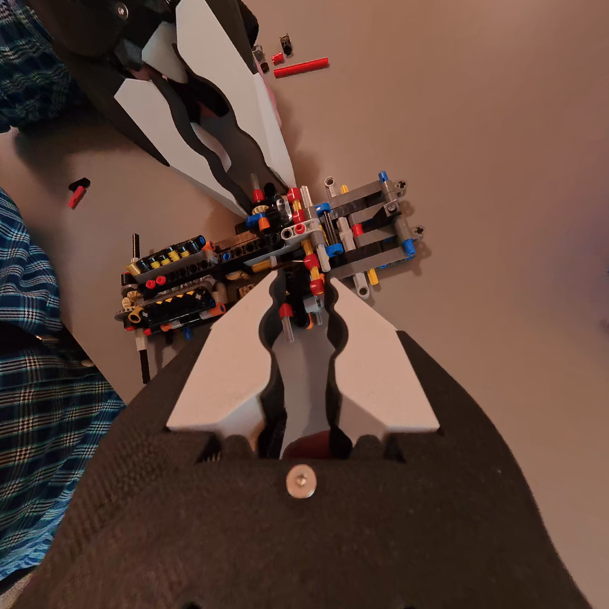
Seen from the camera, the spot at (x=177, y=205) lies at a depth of 0.224 metres.
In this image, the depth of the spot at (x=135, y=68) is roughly 0.140 metres.
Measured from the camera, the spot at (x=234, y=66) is 0.131 metres away.
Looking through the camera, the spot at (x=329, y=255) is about 0.154 metres away.
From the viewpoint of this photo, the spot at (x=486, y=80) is 0.172 metres away.
